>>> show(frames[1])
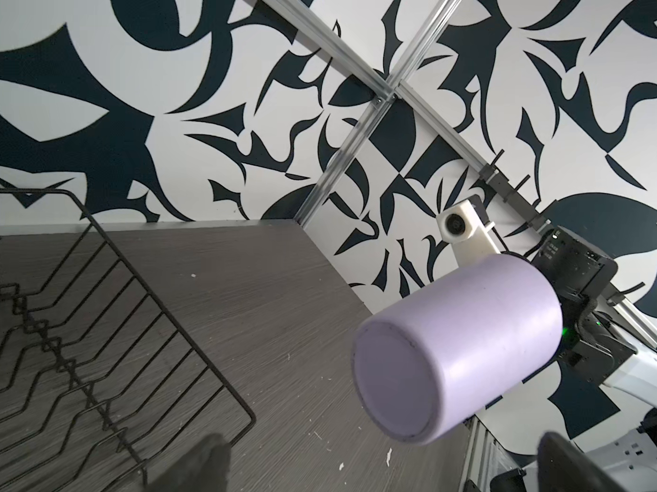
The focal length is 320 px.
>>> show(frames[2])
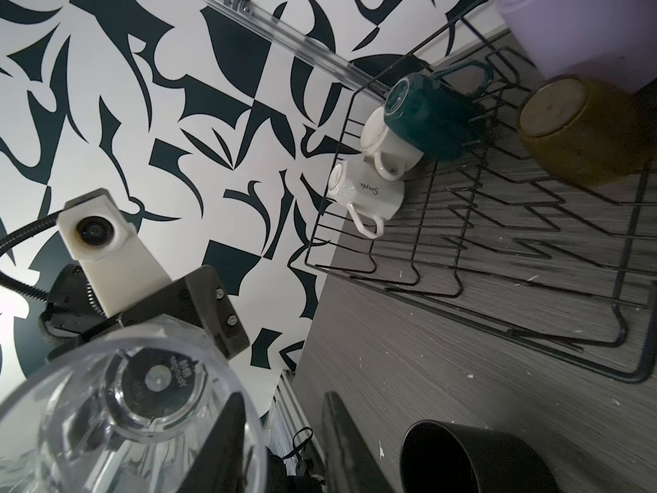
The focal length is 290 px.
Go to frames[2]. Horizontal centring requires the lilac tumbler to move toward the left.
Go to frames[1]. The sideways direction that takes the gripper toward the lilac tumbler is right.
